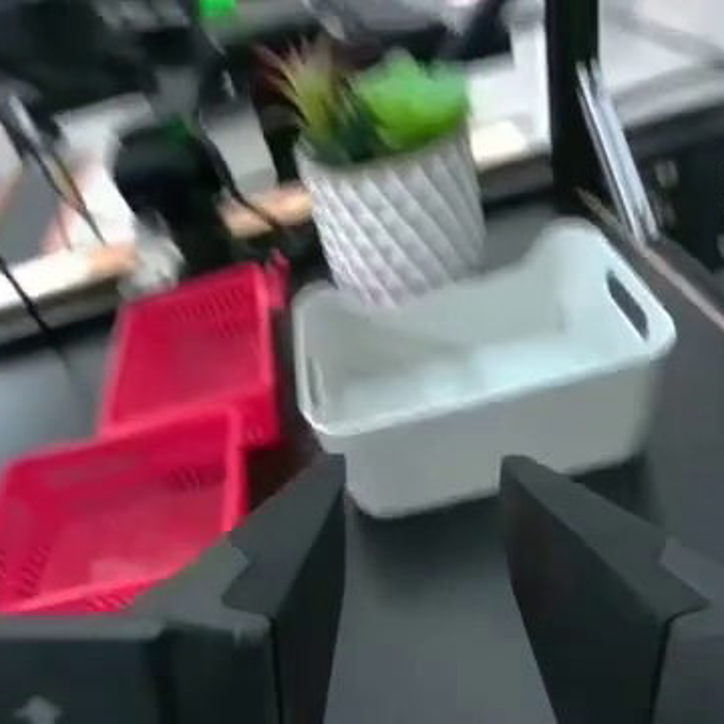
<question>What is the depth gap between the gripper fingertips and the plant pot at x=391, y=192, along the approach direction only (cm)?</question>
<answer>37</answer>
